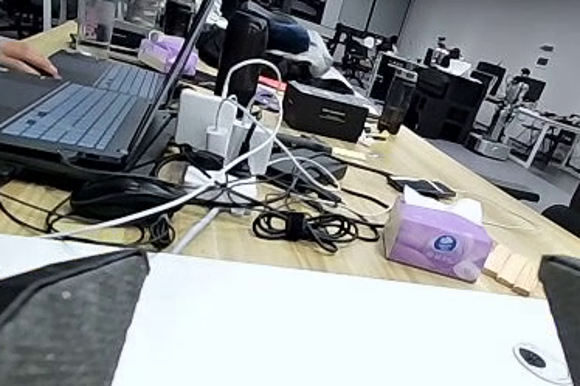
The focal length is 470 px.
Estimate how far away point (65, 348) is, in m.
0.068
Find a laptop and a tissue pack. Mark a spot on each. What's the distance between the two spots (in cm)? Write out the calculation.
Laptop: pixel (48, 120), depth ~ 60.3 cm
Tissue pack: pixel (431, 236), depth ~ 60.1 cm
Gap across the image ~ 51.3 cm
Depth gap = 60.3 - 60.1 = 0.2 cm
Distance = sqrt(gap across the image**2 + depth gap**2) = sqrt(51.3**2 + 0.2**2) = 51.3 cm
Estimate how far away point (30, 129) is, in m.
0.547
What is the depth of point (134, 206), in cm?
48.9
